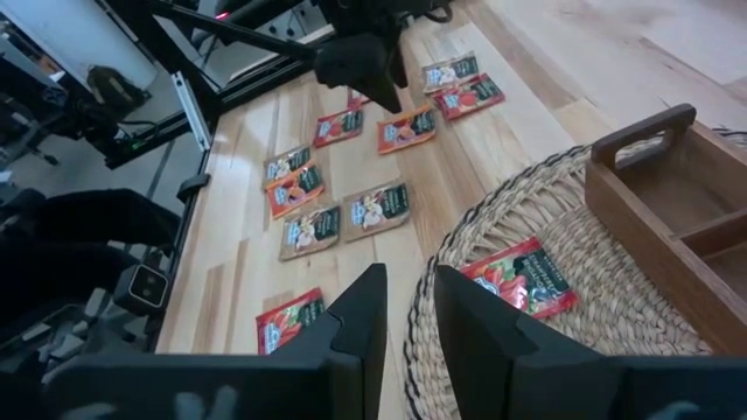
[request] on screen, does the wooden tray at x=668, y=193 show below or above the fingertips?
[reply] The wooden tray at x=668, y=193 appears above the fingertips in the picture.
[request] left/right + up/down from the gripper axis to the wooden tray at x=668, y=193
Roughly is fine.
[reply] In the end effector's frame, pointing the fingers straight at the wooden tray at x=668, y=193 calls for a shift of 0.21 meters right and 0.03 meters down.
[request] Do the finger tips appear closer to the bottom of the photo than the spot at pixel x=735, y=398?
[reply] No.
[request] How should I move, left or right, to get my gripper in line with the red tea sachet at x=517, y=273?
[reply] It's right for the red tea sachet at x=517, y=273.
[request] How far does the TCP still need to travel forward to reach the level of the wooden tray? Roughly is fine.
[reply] 0.18 meters or so.
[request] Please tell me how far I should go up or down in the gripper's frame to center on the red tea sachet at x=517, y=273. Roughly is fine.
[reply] The up/down move of the end effector in its own frame that lines it up with the red tea sachet at x=517, y=273 is 0.10 meters down.
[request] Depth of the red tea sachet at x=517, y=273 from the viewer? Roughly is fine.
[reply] About 0.30 meters.
